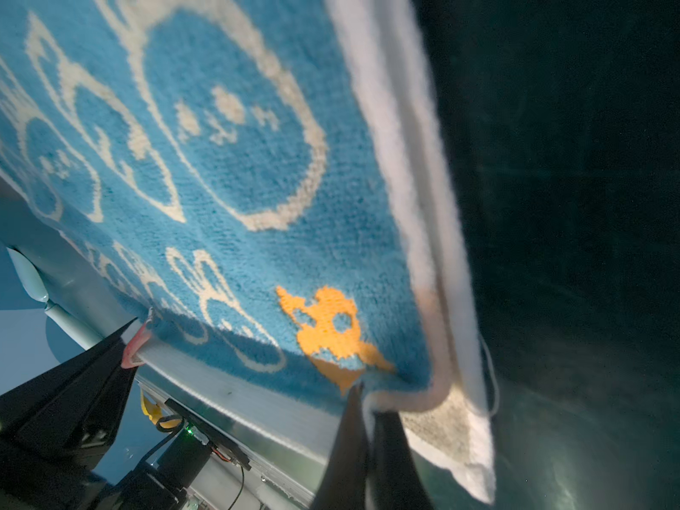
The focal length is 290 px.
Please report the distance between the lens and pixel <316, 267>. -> 80 mm
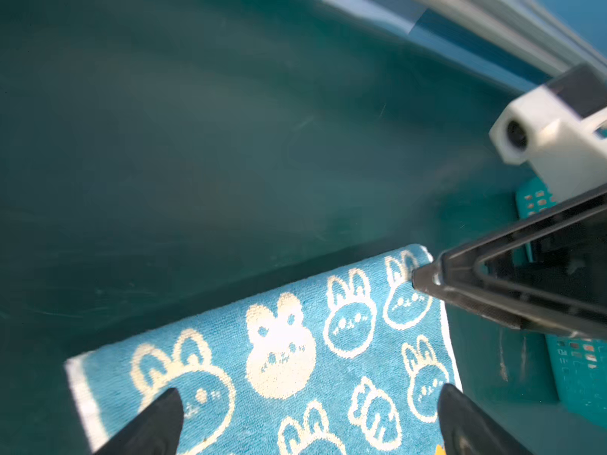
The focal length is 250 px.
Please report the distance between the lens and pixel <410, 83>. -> 287 mm
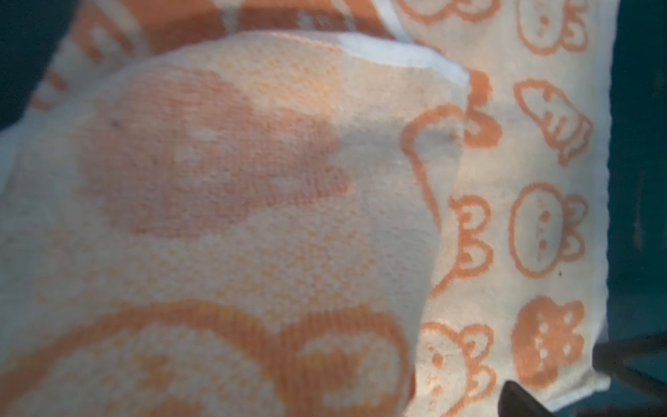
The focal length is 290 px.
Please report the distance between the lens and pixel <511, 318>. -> 140 mm
